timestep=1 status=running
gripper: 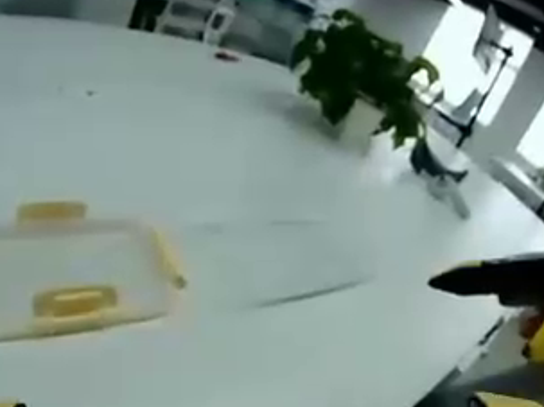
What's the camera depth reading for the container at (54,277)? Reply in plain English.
Depth: 10.1 inches.
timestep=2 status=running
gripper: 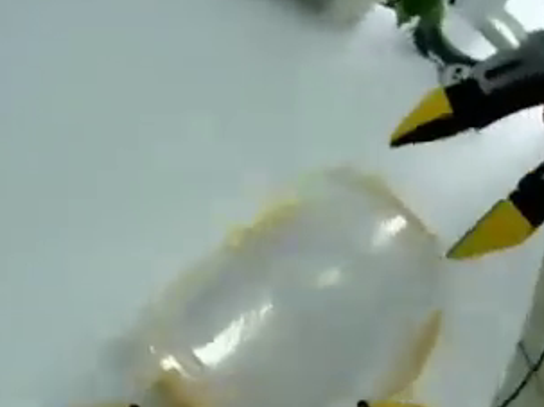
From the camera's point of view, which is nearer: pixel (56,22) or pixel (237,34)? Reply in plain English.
Pixel (56,22) is closer to the camera.
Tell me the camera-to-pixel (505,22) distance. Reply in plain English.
The camera is 157.9 inches from pixel (505,22).
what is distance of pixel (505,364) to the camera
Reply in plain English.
Somewhere near 12.6 inches.
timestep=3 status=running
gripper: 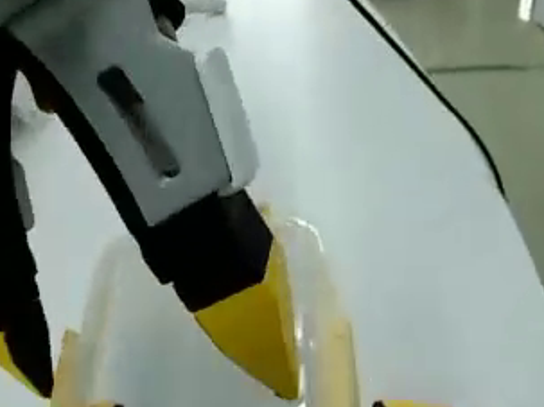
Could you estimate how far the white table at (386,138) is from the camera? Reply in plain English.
Depth: 11.8 inches.
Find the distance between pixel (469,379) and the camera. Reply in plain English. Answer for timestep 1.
It's about 14.0 inches away.
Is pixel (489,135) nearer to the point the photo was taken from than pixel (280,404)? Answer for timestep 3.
No
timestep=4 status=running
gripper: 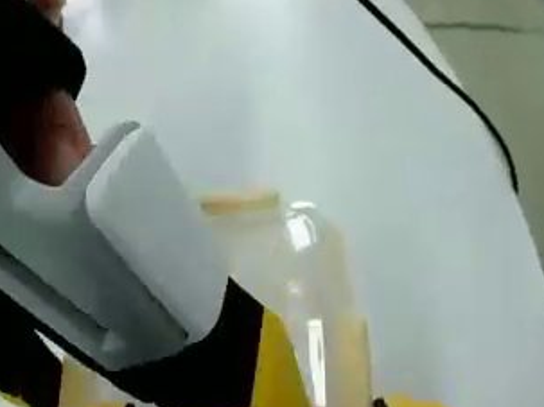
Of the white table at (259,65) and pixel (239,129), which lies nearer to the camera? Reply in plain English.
Pixel (239,129) is nearer.
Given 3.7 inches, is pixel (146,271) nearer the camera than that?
Yes
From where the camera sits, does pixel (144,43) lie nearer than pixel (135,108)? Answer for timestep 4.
No
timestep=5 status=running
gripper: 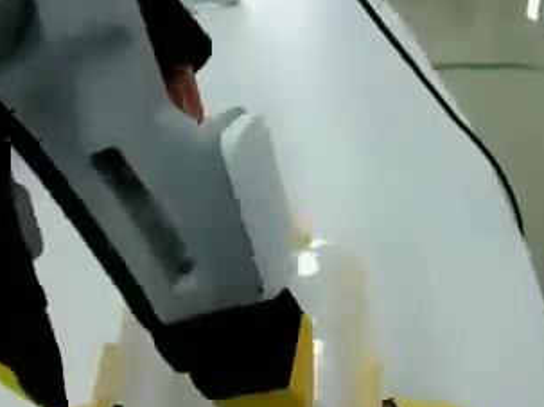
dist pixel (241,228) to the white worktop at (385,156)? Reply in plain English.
Around 10.2 inches, point to point.
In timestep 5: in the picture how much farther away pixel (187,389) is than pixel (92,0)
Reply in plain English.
Roughly 6.2 inches.
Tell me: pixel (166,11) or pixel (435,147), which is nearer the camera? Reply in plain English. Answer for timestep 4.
The nearer one is pixel (435,147).
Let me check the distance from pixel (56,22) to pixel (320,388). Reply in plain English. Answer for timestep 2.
About 15.6 inches apart.
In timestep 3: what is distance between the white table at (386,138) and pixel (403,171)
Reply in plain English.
My estimate is 1.6 inches.
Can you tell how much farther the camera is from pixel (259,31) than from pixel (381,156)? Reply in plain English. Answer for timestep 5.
It's 7.2 inches farther away.
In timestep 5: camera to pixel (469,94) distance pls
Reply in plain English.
Around 62.6 inches.
